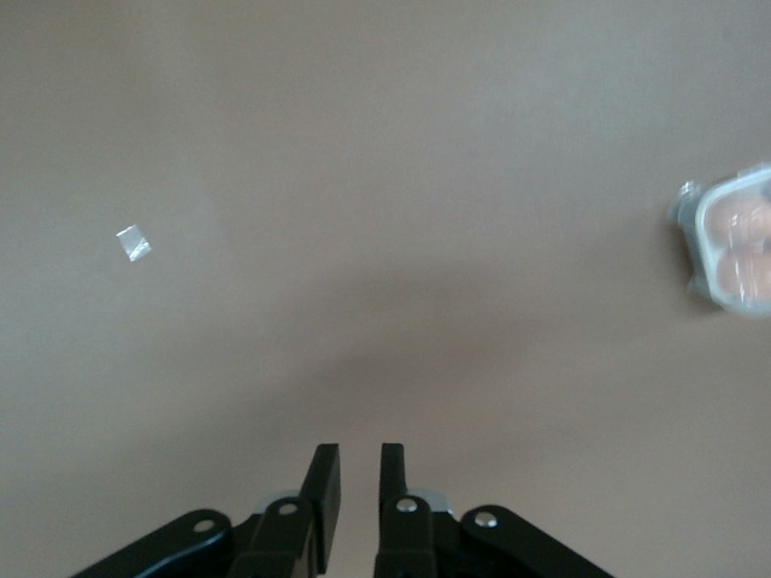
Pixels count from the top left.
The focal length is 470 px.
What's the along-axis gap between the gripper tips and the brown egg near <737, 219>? Along the gripper's pointing direction, the brown egg near <737, 219> lies ahead of the fingertips by 20.0 cm.
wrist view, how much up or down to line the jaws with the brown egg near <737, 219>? Aligning the fingers with the brown egg near <737, 219>, as seen in the wrist camera, takes a vertical move of 10.2 cm up.
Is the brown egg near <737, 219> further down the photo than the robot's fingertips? No.
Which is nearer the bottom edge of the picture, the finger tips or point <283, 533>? Point <283, 533> is closer to the bottom edge than the finger tips.
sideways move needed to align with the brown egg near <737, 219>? Centering the tool tip on the brown egg near <737, 219> calls for a sideways translation of 27.6 cm right.
